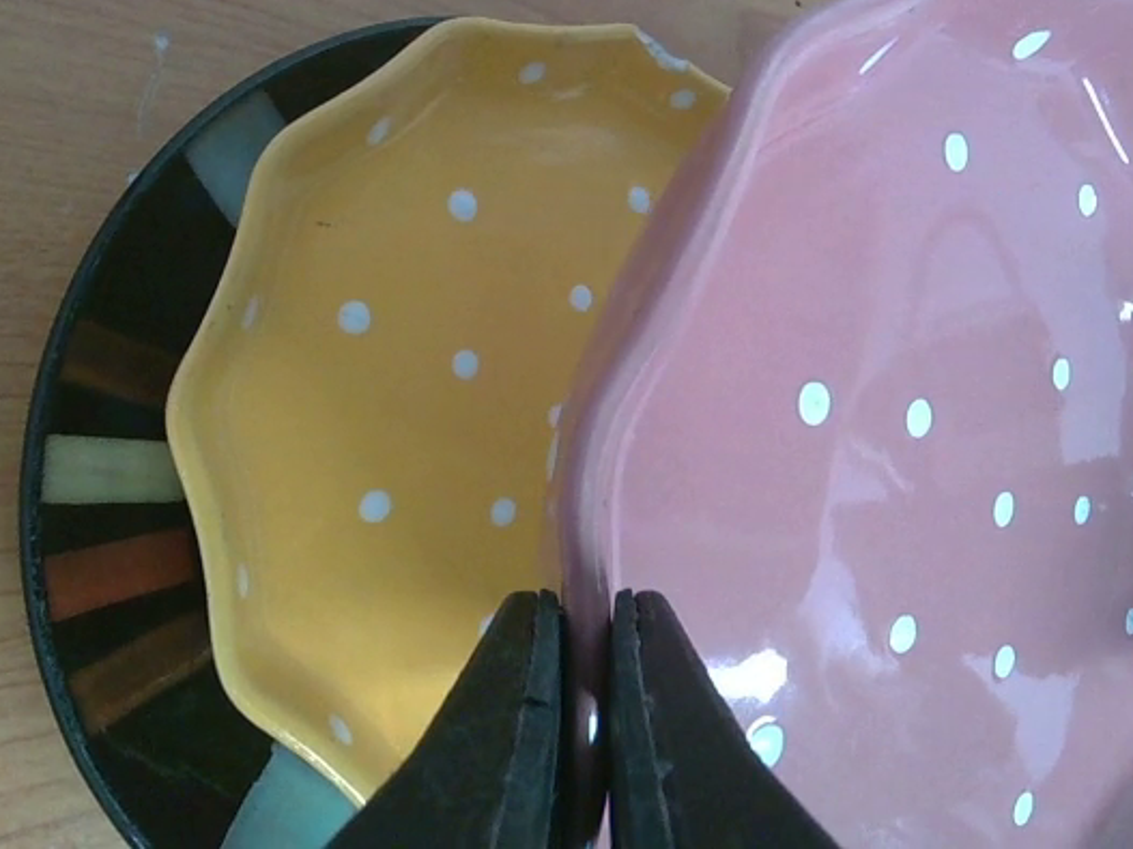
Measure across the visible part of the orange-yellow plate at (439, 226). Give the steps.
Physical size ~ 15.5 cm
Edges: (276, 736), (525, 26)
Size in the image = sqrt((525 - 276)**2 + (736 - 26)**2) = 752 px
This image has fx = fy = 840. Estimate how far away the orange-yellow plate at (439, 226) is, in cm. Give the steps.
Distance = focal length * physical size / size in the image = 840 * 15.5 / 752 = 17.3 cm
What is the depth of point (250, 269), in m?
0.159
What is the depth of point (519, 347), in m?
0.202
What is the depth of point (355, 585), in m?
0.175
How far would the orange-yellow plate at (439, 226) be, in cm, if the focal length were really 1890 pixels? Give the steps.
Distance = focal length * physical size / size in the image = 1890 * 15.5 / 752 = 39.0 cm
